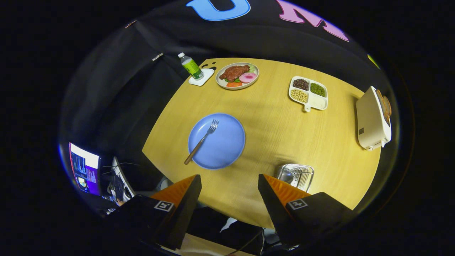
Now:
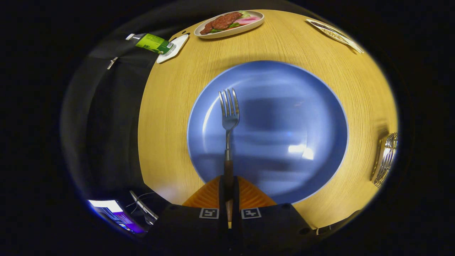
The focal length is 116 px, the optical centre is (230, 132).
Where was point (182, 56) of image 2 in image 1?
[204, 88]
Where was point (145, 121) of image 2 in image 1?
[166, 116]
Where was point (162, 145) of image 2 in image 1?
[172, 133]
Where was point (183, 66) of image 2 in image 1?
[202, 97]
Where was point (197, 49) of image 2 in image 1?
[212, 89]
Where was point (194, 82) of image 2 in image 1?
[202, 110]
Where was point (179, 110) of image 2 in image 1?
[190, 120]
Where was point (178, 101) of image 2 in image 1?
[191, 115]
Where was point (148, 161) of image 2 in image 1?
[156, 139]
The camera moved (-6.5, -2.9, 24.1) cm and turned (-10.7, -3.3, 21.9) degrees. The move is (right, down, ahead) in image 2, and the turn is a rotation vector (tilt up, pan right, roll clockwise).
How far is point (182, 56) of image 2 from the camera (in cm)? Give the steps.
Match in image 1: (204, 88)
Lens distortion: too large to triangulate
Depth by eye ≈ 23.5 cm
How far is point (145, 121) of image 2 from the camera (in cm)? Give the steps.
Match in image 1: (166, 116)
Lens distortion: too large to triangulate
Depth by eye ≈ 28.9 cm
